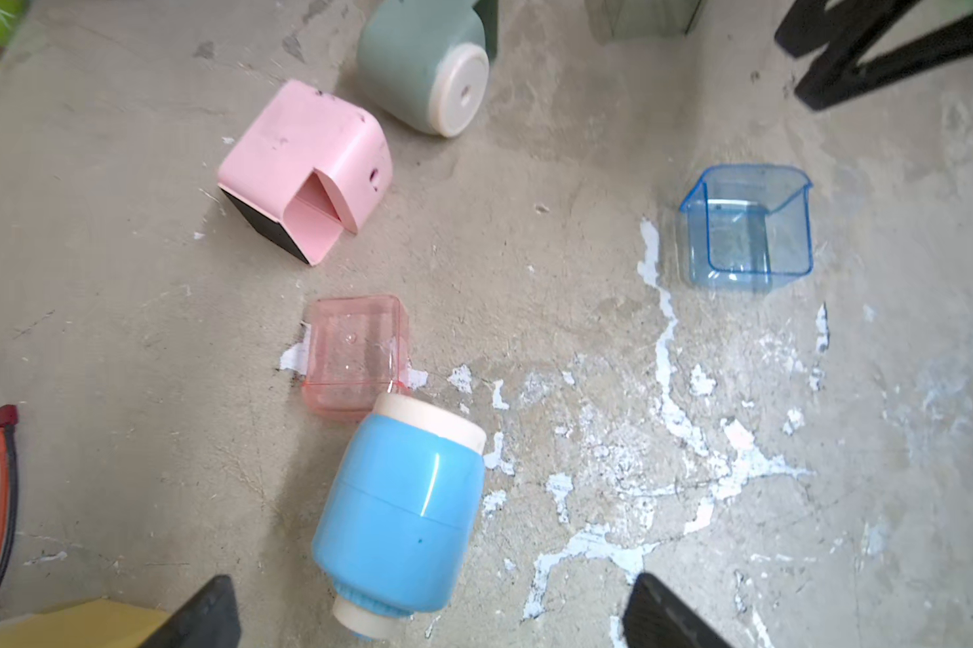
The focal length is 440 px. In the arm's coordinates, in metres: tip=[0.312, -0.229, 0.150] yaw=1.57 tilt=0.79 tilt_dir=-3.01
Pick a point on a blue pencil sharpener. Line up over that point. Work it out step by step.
Blue pencil sharpener: pixel (397, 517)
Spot straight below the gripper: (463, 561)
Offset right in the picture ≈ -0.021 m
Offset up in the picture ≈ 0.014 m
Picture right, in the arm's axes = (cos(yaw), sin(yaw)) = (cos(1.57), sin(1.57)) = (0.001, 1.000)
Picture up, in the arm's axes = (-sin(yaw), cos(yaw)) = (-1.000, 0.001)
Move = offset right · picture right + offset up · picture up = -0.021 · (0.001, 1.000) + 0.014 · (-1.000, 0.001) = (-0.014, -0.021) m
Target = tip + move = (0.312, -0.229) + (-0.014, -0.021) = (0.298, -0.250) m
Distance to move = √((-0.014)² + (-0.021)²) = 0.025 m
Already lined up (within 0.02 m)? 0.025 ≥ 0.02, so no
